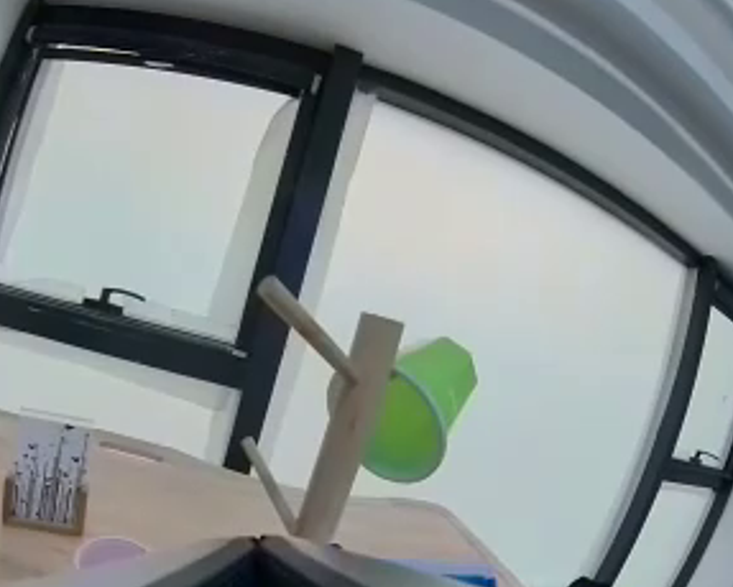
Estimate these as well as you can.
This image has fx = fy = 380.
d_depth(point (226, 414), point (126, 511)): 22 inches
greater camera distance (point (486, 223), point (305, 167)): Point (486, 223)
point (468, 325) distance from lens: 48 inches
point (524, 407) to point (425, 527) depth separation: 24 inches
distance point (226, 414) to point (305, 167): 27 inches
